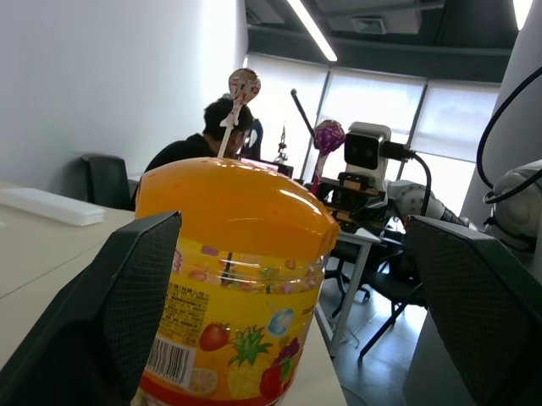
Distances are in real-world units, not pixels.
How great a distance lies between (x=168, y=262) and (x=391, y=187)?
39.5 cm

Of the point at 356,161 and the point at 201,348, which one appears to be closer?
the point at 201,348

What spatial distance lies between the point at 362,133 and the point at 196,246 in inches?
10.98

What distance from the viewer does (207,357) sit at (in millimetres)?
170

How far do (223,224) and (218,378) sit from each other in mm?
82

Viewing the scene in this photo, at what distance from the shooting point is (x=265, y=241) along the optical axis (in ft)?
0.554

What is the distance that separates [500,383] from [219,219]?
12.4cm

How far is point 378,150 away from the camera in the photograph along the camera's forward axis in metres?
0.381

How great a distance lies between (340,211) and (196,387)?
0.282m

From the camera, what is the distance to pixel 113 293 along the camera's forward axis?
6.1 centimetres

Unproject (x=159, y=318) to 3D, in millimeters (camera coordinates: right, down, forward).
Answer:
(-28, 29, 85)

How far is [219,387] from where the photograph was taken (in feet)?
0.571

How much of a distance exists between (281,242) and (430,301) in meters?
0.092

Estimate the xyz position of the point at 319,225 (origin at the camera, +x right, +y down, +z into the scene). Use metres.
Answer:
(0.028, 0.012, 0.190)

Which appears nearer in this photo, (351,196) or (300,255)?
(300,255)

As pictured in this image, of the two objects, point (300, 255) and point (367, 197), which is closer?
point (300, 255)

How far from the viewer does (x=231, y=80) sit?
0.294m

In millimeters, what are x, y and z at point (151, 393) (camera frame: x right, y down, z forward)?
(-64, 101, 176)

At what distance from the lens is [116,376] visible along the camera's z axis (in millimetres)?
64

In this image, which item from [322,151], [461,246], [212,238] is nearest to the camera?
[461,246]

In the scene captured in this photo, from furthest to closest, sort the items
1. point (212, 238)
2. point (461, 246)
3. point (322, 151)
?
1. point (322, 151)
2. point (212, 238)
3. point (461, 246)

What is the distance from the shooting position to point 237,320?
0.171m

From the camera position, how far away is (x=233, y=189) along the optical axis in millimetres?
177
